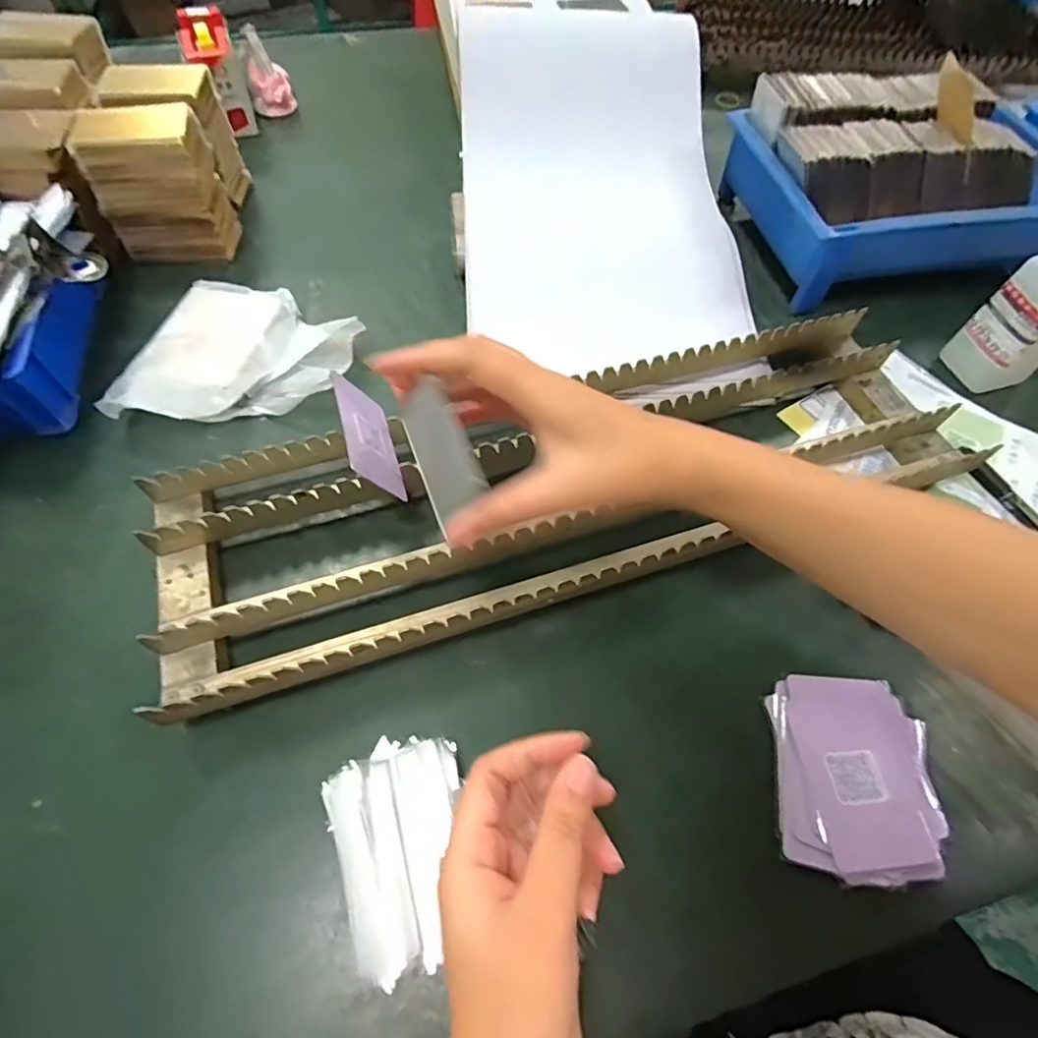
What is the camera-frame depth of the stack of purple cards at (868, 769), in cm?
31.5
